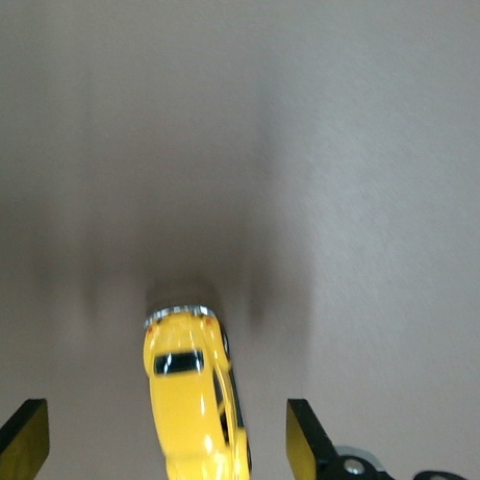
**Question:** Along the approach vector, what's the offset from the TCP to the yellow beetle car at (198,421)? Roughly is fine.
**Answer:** Looks like 4 centimeters.

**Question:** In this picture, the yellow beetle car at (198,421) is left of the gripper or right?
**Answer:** Looks like right.

